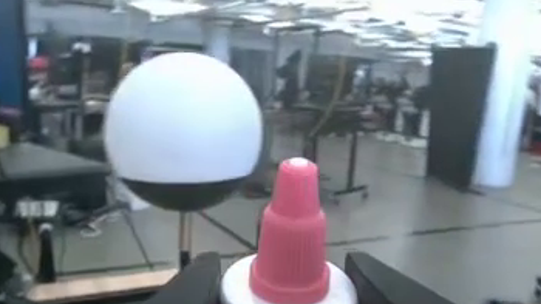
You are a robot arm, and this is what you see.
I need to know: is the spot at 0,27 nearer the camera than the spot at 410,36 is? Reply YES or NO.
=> YES
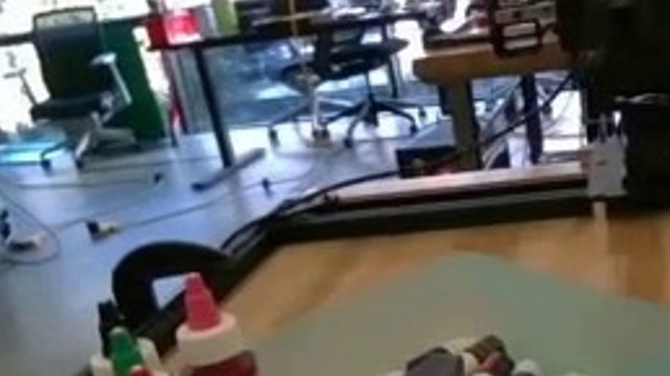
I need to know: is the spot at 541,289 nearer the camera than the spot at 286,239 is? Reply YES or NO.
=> YES
